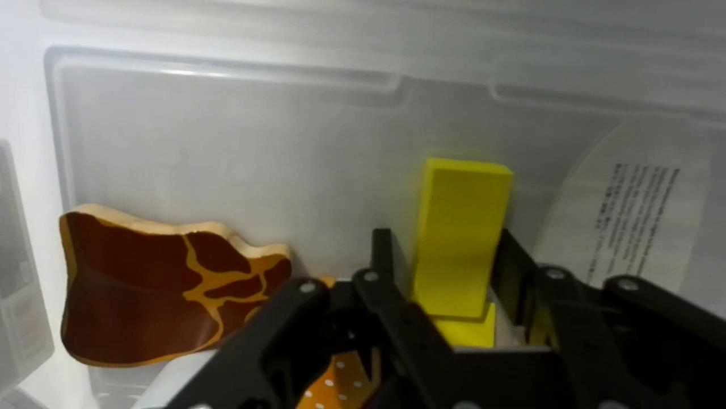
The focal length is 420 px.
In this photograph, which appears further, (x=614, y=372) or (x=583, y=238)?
(x=583, y=238)

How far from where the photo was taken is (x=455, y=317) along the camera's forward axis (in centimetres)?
17.6

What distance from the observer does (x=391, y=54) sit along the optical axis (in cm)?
14.7

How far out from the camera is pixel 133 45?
0.146 metres

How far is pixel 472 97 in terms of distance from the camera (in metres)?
0.152

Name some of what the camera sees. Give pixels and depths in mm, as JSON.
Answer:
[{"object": "upright-looking yellow block", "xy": [462, 238], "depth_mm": 156}, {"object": "toy steak", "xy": [153, 289], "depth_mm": 160}]

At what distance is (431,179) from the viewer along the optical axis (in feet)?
0.490

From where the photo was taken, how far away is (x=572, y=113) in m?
0.154

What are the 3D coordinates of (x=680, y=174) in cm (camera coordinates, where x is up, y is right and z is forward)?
(1.3, 12.2, 16.1)

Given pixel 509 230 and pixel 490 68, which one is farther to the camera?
pixel 509 230

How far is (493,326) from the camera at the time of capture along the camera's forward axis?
6.97 inches

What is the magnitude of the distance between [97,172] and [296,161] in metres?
0.077

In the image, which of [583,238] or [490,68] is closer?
[490,68]

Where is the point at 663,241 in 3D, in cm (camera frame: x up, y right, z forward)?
(-1.4, 12.2, 16.9)

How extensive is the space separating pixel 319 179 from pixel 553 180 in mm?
91

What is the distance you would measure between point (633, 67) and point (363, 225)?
0.114 meters

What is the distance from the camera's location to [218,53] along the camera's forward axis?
0.481 feet

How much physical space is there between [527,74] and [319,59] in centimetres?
7.5
